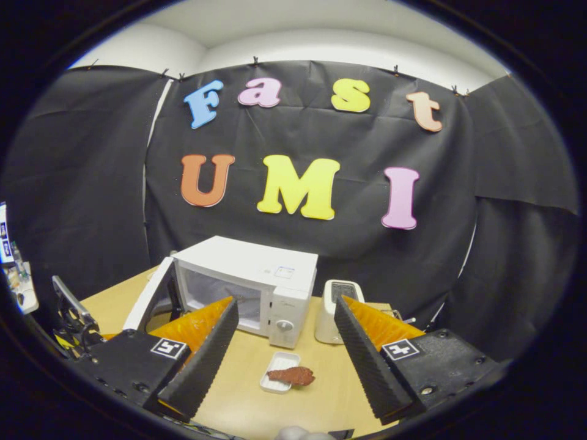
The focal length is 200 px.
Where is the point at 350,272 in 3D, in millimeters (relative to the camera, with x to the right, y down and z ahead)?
(269, 280, 863)

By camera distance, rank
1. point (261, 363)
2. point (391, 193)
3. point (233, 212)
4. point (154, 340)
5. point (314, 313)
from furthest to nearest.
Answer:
point (233, 212), point (391, 193), point (314, 313), point (261, 363), point (154, 340)

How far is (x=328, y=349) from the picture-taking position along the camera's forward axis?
1.525 ft

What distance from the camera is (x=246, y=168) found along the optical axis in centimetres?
90.1

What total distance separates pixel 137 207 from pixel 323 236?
1.106 m

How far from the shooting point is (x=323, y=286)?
891 mm

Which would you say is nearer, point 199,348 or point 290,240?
point 199,348

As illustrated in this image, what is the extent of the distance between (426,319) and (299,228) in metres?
0.983

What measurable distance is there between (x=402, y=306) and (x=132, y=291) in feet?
4.301

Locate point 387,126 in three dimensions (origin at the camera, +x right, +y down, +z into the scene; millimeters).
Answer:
(456, -506, 760)

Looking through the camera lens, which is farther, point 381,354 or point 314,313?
point 314,313

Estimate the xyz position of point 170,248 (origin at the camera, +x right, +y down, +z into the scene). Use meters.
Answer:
(-0.746, 0.194, 1.013)

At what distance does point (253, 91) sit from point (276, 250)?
93.7cm

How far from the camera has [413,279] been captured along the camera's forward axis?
80.6cm

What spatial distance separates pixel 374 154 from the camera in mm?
801

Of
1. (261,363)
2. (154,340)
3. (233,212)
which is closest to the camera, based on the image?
(154,340)

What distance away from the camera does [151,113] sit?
2.715 ft

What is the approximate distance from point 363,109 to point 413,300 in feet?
3.715

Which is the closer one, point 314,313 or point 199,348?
point 199,348

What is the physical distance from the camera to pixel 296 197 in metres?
0.895

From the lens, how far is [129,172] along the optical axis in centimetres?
80.7

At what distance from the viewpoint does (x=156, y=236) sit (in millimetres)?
1008

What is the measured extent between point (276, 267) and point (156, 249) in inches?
37.78
